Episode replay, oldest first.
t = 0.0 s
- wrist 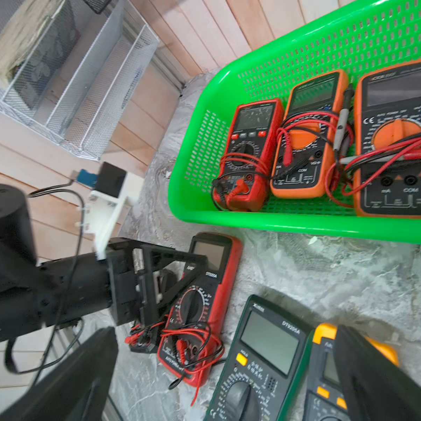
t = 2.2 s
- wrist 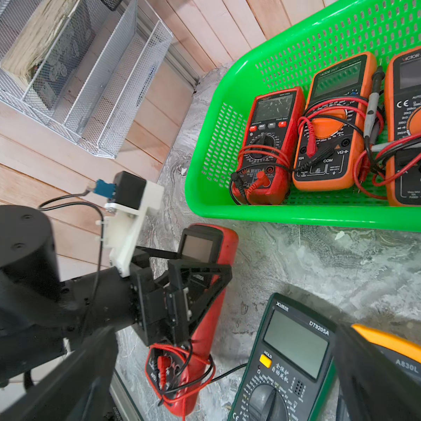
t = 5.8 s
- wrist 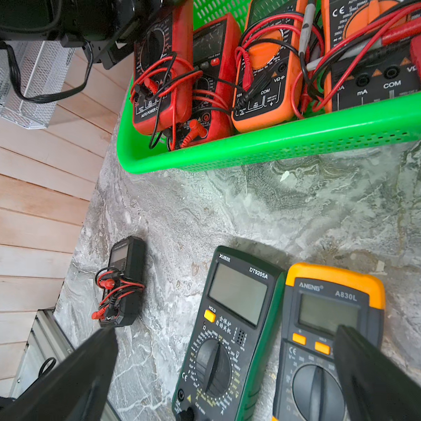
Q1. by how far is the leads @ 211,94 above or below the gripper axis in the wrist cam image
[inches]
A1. 3.0 in up

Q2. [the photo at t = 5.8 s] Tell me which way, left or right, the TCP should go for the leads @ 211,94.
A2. left

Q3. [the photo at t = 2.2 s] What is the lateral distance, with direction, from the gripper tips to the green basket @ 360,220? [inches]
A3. 4.0 in to the right

